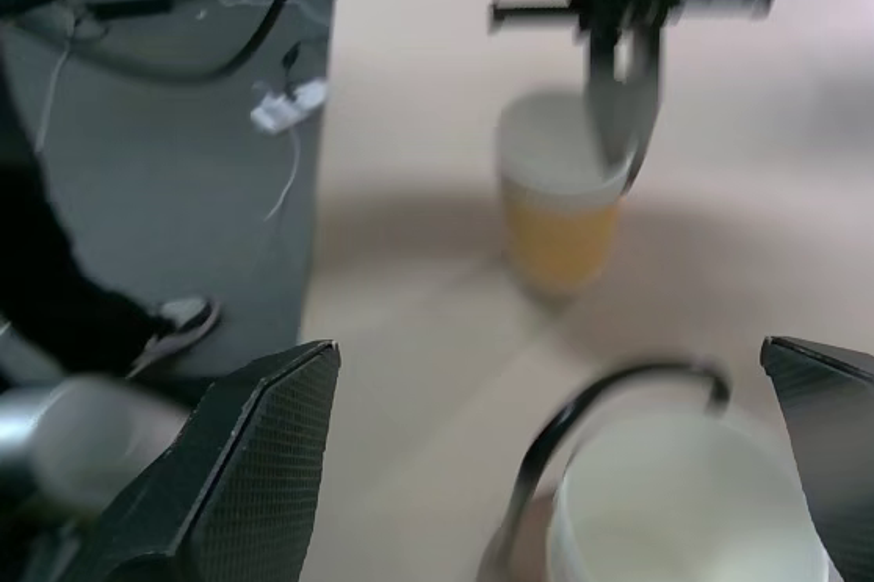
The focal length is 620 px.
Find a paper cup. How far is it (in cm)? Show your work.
Position in the image: (561, 193)
Opposite edges: (503, 200), (624, 182)
Size in pixels = √((624 − 503)² + (200 − 182)²) = 122 px
Actual size ≈ 5.7 cm
Distance = focal length × actual size ÷ size in pixels = 620 × 5.7 ÷ 122 = 29.0 cm
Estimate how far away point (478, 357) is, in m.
0.318
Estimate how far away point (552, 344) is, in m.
0.325
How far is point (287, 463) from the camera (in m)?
0.077
